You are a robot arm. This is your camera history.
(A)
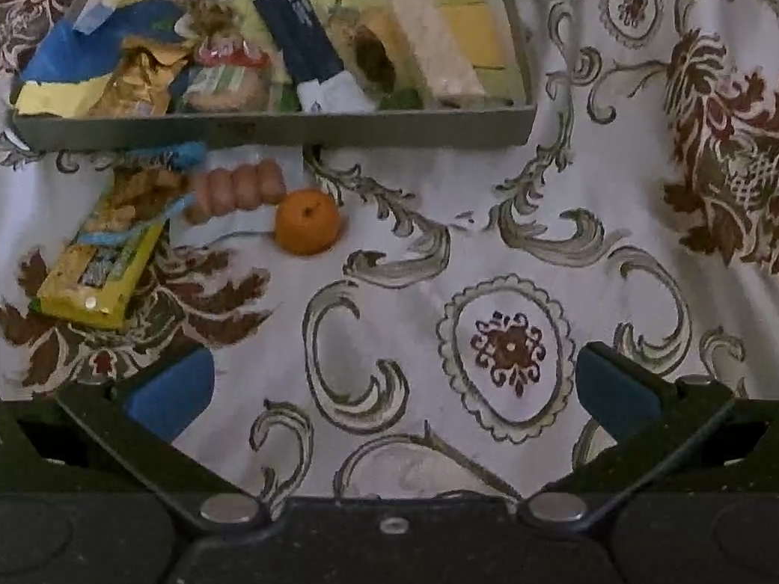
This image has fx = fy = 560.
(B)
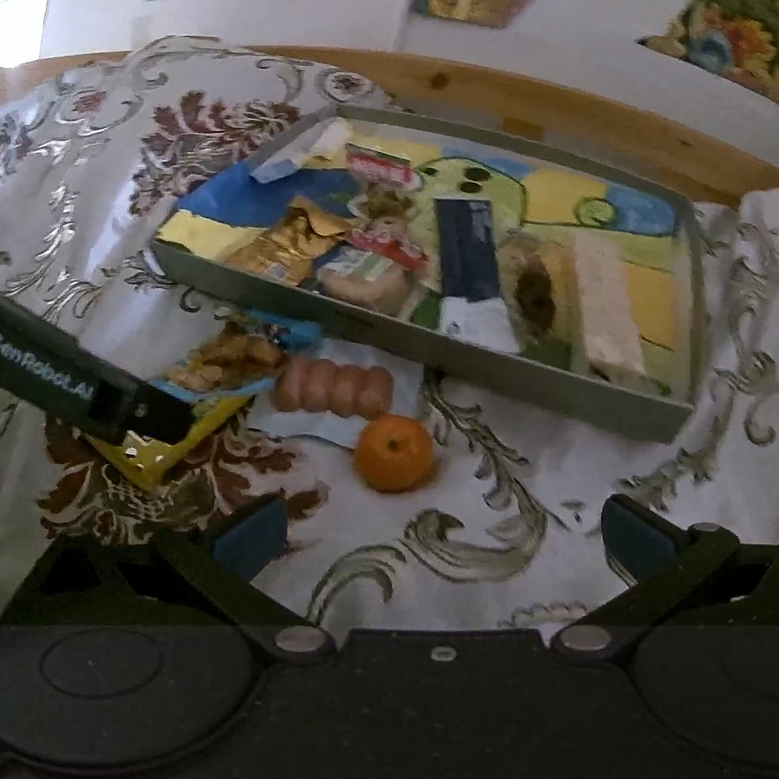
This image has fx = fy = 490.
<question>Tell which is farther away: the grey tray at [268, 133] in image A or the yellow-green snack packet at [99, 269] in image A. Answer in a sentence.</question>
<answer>Between the yellow-green snack packet at [99, 269] in image A and the grey tray at [268, 133] in image A, the one that lies farther from the camera is the grey tray.</answer>
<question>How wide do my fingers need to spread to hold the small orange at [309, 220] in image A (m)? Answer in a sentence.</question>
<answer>The real width of the small orange at [309, 220] in image A is roughly 0.039 metres.</answer>
